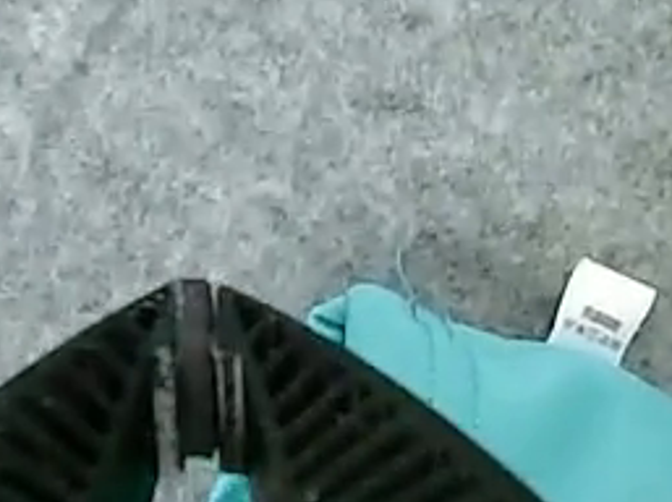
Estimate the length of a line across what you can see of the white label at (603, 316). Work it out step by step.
Actual size ≈ 1.3 cm
Edges: (560, 296), (636, 331)
Apparent size = sqrt((636 - 560)^2 + (331 - 296)^2) = 84 px
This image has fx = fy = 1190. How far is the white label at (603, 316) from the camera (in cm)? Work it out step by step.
Depth = focal length * actual size / apparent size = 1190 * 1.3 / 84 = 18.4 cm
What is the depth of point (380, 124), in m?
0.18
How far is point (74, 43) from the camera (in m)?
0.18
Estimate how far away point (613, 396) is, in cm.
16.1
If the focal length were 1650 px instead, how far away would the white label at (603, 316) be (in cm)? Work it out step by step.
Depth = focal length * actual size / apparent size = 1650 * 1.3 / 84 = 25.5 cm
